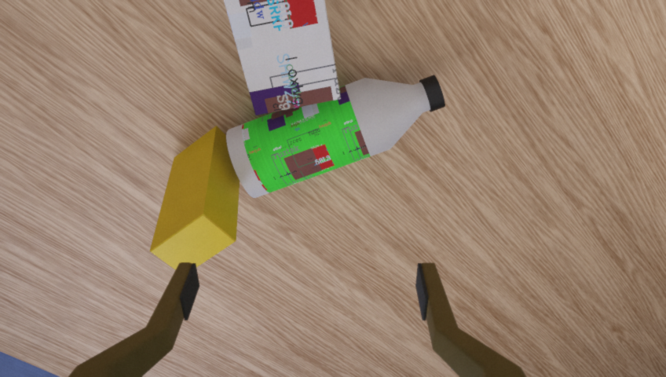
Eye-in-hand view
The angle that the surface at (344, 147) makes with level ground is 1 deg.
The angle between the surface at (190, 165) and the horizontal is 90 deg.
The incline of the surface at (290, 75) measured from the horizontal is 0 deg.
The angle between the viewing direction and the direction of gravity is 36 deg.
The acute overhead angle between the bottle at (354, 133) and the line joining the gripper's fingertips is 19 deg.
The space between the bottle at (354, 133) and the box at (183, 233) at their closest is 4 millimetres.
